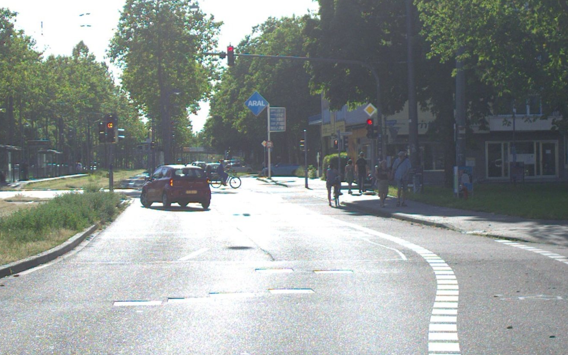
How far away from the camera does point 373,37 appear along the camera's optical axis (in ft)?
201

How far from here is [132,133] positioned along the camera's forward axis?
58142 millimetres

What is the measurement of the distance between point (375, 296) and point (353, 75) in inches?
1740

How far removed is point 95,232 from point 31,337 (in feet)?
57.6

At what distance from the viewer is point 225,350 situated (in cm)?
1201

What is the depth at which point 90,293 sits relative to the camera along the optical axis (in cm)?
1741

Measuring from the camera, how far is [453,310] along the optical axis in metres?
15.3

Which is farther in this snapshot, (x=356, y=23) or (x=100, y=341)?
(x=356, y=23)

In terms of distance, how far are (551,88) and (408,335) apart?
86.3 feet

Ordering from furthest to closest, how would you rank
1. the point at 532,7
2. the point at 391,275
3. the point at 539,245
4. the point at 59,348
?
the point at 532,7, the point at 539,245, the point at 391,275, the point at 59,348

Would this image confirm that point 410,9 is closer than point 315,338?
No

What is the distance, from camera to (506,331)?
1348 cm

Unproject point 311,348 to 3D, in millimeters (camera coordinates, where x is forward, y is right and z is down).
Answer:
(12201, 229, 1413)

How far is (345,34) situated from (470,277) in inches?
1676

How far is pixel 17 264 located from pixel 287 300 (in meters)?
5.39

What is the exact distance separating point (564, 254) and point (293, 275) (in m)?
6.28

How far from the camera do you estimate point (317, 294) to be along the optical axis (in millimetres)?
17179

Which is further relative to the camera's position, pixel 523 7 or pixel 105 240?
pixel 523 7

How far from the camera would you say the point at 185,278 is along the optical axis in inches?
760

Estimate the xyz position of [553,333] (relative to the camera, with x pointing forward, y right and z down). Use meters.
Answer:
(13.35, 2.44, 1.40)

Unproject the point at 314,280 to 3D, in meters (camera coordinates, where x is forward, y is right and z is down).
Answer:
(18.85, 0.39, 1.32)

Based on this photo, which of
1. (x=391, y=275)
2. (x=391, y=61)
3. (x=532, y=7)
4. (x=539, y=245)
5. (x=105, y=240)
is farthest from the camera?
(x=391, y=61)

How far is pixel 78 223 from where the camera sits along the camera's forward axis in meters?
31.1
